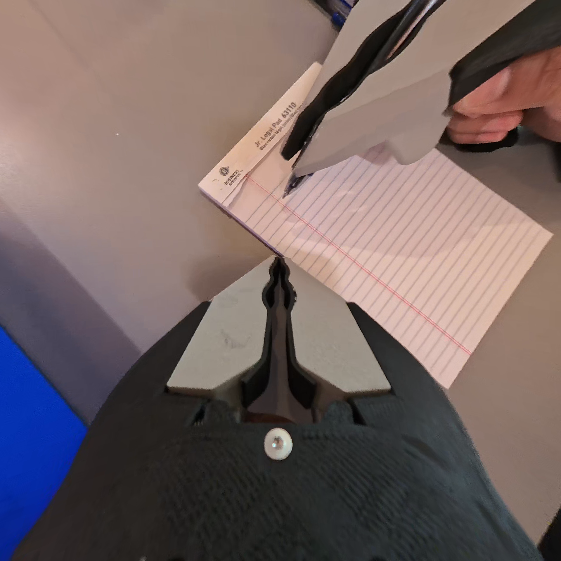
Operator: Which object, the spot at pixel x=37, y=12 or the spot at pixel x=12, y=523, has more distance to the camera?
Robot: spot at pixel x=37, y=12
Operator: How far is the spot at pixel x=268, y=21 from where the picture was taken, in meters?
Robot: 0.18
Operator: For the log: distance between the spot at pixel x=330, y=467 and the spot at pixel x=37, y=12, in meters?
Robot: 0.33
Operator: Is the spot at pixel x=444, y=235 in excess of 0.3m from the lens? Reply YES or NO.
Robot: NO.
Operator: what is distance of the spot at pixel x=89, y=15 to the camera
Use meters.
Robot: 0.18
